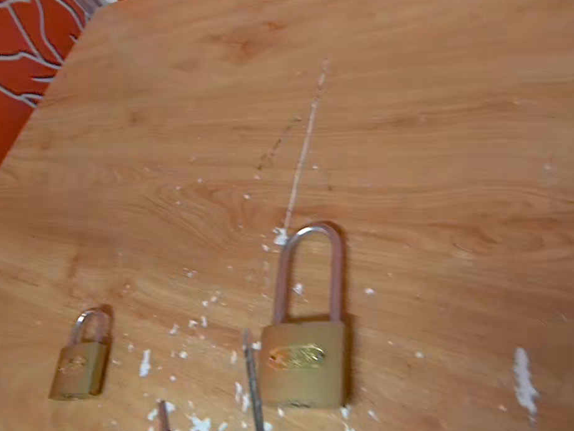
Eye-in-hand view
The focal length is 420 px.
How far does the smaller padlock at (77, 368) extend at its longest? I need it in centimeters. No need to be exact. Roughly 8 cm.
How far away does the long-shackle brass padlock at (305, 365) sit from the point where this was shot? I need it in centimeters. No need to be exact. 25 cm.
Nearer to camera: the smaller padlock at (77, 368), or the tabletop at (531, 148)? Pretty sure it's the tabletop.
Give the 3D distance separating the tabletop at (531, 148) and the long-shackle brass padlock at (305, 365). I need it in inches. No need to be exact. I get 7 in.
